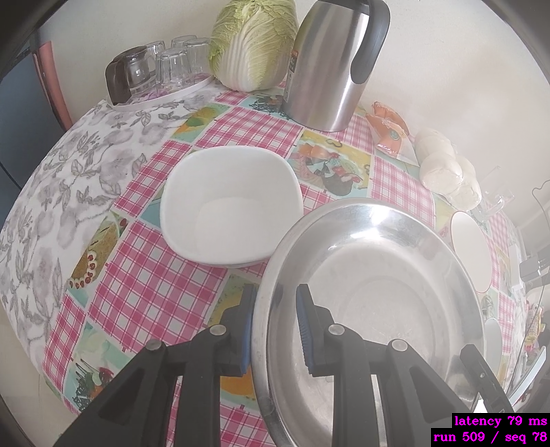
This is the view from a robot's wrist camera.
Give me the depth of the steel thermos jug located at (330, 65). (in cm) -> 21.0 centimeters.
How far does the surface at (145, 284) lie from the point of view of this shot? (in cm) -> 17.5 centimeters.
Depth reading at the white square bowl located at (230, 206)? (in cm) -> 22.0 centimeters.
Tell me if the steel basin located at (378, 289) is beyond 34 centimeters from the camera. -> No.
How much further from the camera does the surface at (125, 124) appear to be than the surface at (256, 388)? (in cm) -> 19.1 centimeters.
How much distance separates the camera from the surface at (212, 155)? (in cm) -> 17.6 centimeters.
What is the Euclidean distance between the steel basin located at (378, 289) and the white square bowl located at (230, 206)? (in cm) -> 16.6 centimeters.
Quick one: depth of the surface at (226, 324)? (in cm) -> 8.6 centimeters.
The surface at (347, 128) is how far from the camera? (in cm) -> 32.8 centimeters.
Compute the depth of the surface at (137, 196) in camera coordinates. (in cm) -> 21.2 centimeters.
